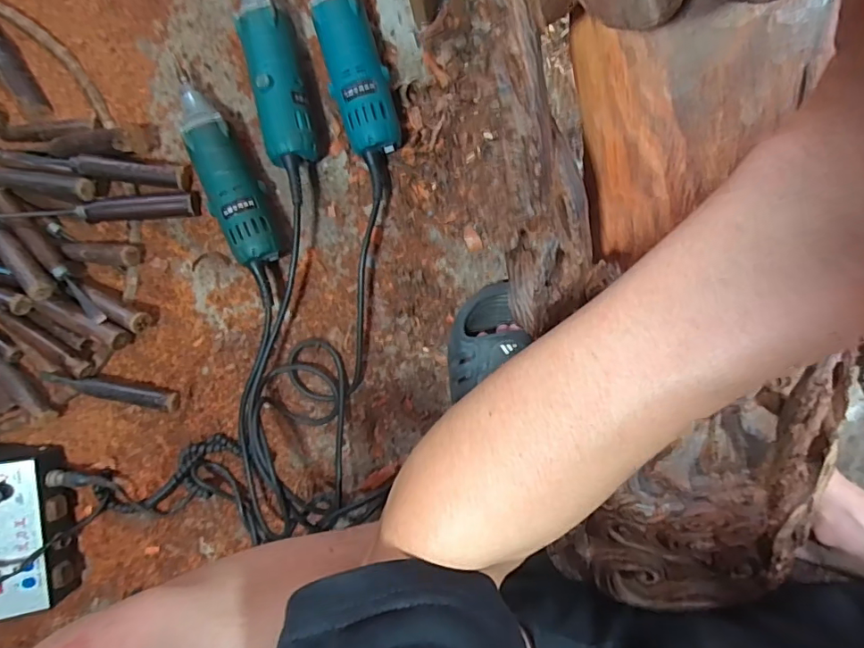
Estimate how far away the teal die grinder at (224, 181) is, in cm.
51.6
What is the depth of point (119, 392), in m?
0.546
